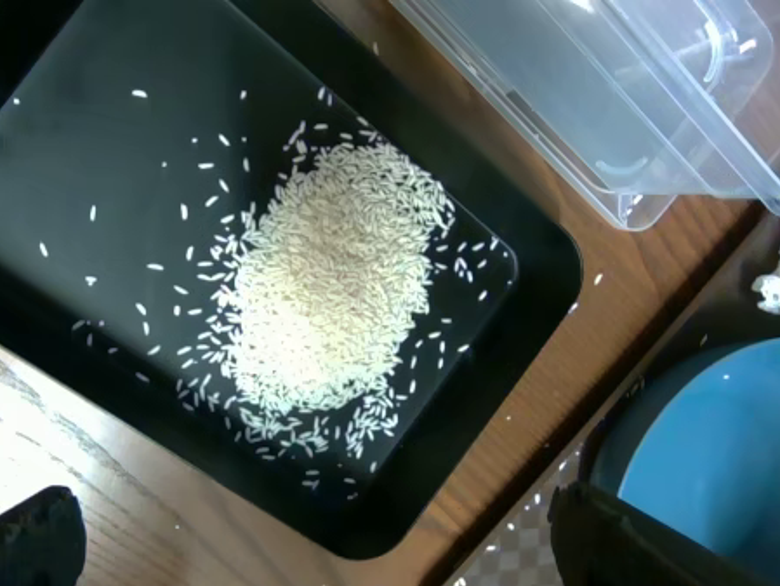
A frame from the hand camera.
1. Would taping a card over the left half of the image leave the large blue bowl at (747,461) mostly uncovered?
yes
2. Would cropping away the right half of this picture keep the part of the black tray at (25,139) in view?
yes
